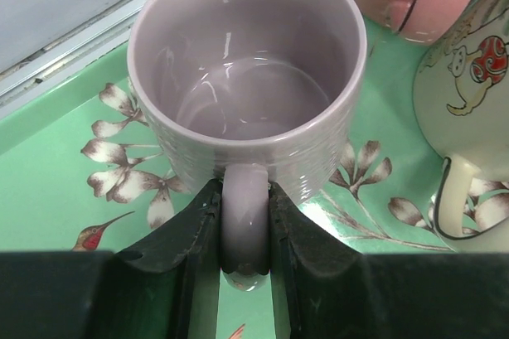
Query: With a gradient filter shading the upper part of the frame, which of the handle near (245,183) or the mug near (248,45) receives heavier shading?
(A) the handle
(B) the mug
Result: B
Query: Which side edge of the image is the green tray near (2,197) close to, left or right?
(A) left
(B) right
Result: A
